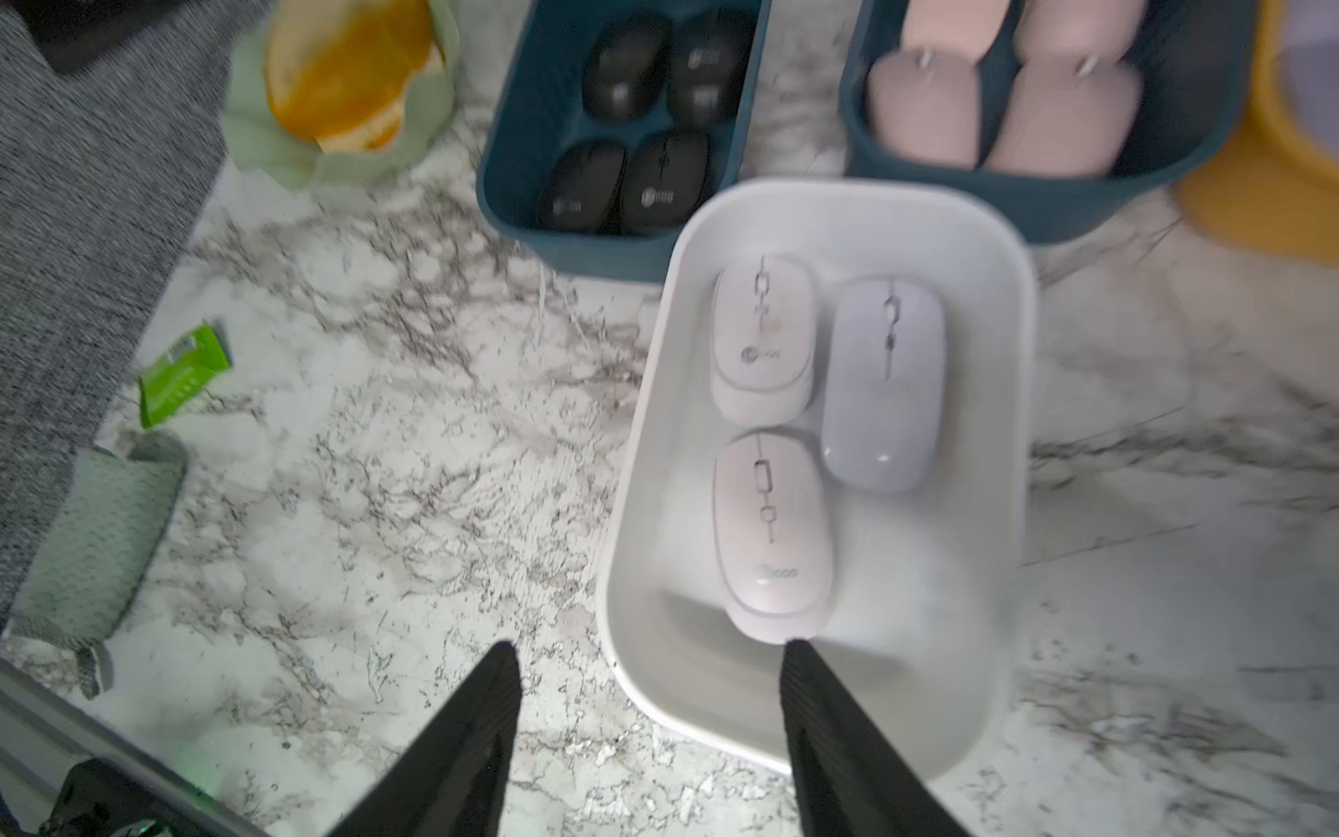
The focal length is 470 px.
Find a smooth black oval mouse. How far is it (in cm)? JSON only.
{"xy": [667, 172], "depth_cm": 30.4}
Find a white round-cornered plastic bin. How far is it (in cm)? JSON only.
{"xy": [913, 643], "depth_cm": 23.7}
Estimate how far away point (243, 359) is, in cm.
40.8
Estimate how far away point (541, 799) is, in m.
0.262
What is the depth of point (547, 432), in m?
0.317
